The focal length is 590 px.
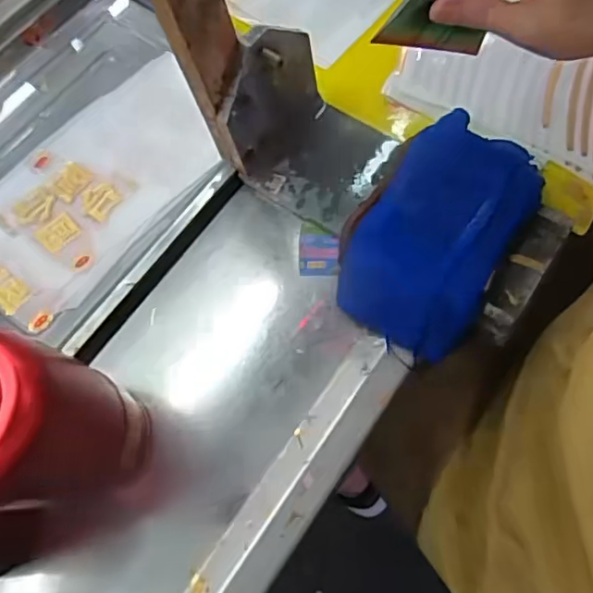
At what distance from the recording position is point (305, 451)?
423 mm

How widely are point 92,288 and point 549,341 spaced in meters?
0.359

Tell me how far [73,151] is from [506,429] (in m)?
0.433

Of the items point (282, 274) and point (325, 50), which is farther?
point (325, 50)

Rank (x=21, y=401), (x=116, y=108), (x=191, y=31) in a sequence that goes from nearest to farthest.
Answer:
(x=21, y=401)
(x=191, y=31)
(x=116, y=108)

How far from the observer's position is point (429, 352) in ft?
1.389

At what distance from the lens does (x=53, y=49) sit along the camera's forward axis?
543 millimetres

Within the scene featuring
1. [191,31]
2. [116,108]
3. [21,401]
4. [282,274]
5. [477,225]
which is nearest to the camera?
[21,401]

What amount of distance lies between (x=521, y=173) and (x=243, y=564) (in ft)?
1.095

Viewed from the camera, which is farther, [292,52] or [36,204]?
[36,204]

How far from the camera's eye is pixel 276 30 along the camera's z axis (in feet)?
1.292

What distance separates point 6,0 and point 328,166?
0.350m

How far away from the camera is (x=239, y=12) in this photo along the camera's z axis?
0.549m

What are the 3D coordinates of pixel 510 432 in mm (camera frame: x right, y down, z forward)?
(175, 110, 475)

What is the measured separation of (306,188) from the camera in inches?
18.94

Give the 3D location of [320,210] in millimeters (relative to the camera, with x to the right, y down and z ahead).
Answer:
(21, -71, 474)

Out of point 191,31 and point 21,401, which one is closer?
point 21,401

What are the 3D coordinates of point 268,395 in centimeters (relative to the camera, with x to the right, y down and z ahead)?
(-1.8, 7.0, 43.9)

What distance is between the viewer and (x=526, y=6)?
0.317 m

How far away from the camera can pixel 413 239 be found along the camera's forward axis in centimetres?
41.9

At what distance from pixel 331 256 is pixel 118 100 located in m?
0.245

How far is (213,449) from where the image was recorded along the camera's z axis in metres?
0.432

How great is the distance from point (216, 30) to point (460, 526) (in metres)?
0.430
